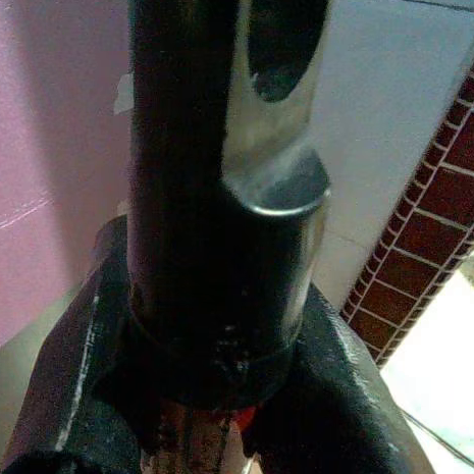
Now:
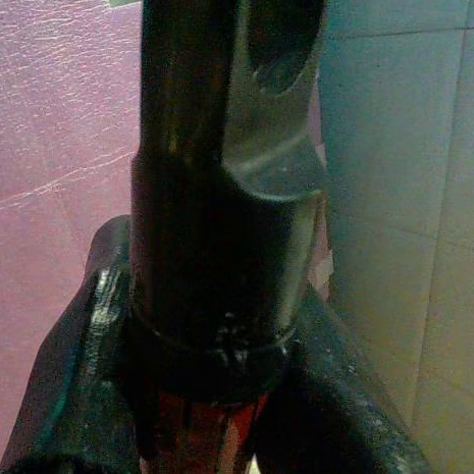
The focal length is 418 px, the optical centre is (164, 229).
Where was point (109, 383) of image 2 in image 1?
on the gripper
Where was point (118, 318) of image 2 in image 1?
on the gripper
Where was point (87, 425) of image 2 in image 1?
on the gripper
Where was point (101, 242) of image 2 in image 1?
on the gripper
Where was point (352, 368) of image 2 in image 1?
on the gripper
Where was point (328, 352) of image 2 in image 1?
on the gripper
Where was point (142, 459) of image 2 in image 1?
on the gripper
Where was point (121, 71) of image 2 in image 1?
out of view
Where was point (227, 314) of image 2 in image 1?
on the gripper
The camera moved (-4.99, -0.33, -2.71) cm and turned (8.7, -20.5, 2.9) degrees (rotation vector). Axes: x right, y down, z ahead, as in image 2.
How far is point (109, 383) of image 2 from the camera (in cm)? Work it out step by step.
Same point in image 1: it moves with the camera, so can't triangulate
Depth by eye ≈ 5.7 cm
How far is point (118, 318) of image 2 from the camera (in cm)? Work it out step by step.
Same point in image 1: it moves with the camera, so can't triangulate
Depth by eye ≈ 6.4 cm
